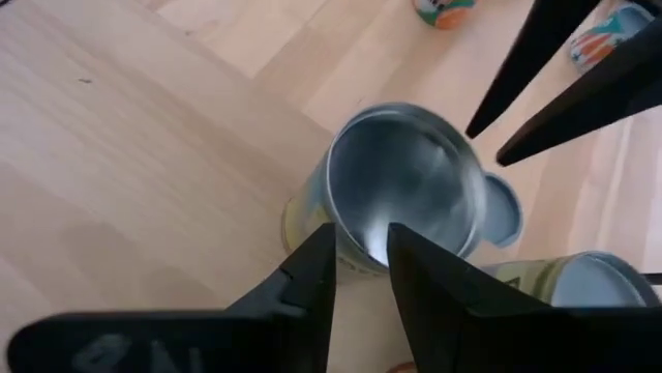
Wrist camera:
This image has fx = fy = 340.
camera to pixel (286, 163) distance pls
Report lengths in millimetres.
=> 218 millimetres
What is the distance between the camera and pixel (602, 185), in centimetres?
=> 36.5 centimetres
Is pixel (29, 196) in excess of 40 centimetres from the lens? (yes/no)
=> no
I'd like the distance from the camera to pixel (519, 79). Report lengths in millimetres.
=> 108 millimetres
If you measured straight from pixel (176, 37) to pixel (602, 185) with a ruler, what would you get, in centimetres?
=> 43.9 centimetres
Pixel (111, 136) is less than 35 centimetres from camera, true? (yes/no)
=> yes
